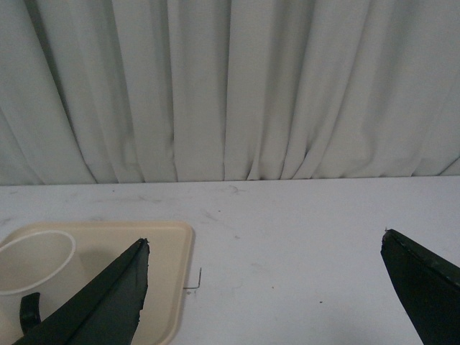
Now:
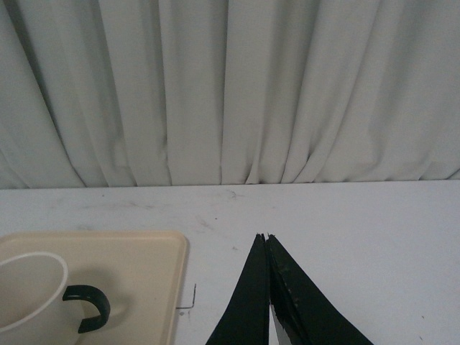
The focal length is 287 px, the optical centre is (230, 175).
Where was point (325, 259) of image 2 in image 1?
[321, 247]
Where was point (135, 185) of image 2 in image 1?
[143, 181]
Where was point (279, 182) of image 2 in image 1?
[279, 178]
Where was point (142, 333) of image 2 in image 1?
[153, 308]
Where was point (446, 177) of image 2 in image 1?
[437, 174]
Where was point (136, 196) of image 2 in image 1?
[145, 191]
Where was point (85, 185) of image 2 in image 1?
[96, 182]
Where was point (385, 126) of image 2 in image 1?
[377, 125]
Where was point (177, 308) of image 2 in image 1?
[184, 288]
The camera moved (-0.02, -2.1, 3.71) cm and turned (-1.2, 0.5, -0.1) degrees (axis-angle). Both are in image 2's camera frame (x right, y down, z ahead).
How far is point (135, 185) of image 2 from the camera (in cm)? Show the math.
Match in image 1: (143, 181)
Lens distortion: small
Without the rotation = (143, 181) rotated by (1.2, -0.5, 0.1) degrees = (140, 175)
Disparity in y = 175 - 185 = -10 px
Pixels from centre = 175 - 175 = 0 px
Depth = (focal length × move down - pixels from centre × move ahead) / disparity = (287 × (-2.1) - 0 × 3.71) / (-10) = (-602.7 - 0) / (-10) = -602.7 / (-10) = 60.3 cm
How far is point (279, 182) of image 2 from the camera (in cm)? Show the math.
Match in image 1: (279, 178)
Lens distortion: small
Without the rotation = (279, 178) rotated by (1.2, -0.5, 0.1) degrees = (276, 172)
Disparity in y = 172 - 182 = -10 px
Pixels from centre = 172 - 175 = -3 px
Depth = (focal length × move down - pixels from centre × move ahead) / disparity = (287 × (-2.1) - (-3) × 3.71) / (-10) = (-602.7 - (-11.13)) / (-10) = -591.57 / (-10) = 59.2 cm
